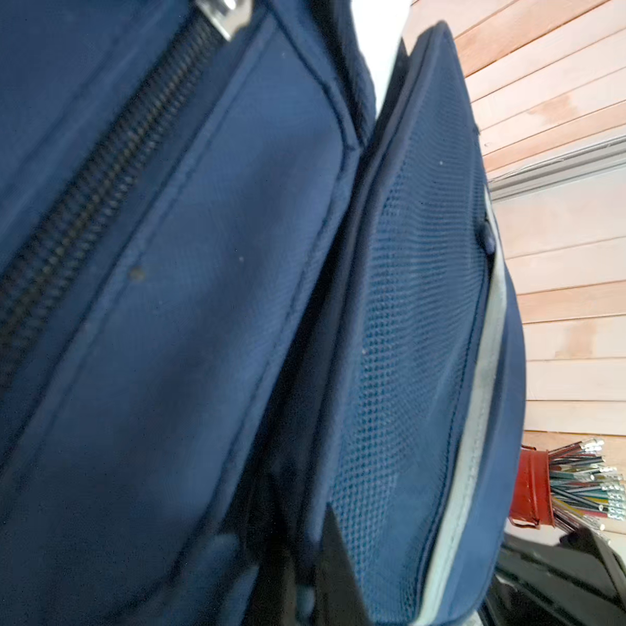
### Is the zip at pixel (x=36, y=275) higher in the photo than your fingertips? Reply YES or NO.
YES.

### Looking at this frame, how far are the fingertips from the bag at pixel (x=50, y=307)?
About 7.7 cm.

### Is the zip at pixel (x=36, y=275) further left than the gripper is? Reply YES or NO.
YES.

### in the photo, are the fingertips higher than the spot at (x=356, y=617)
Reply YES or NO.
YES.

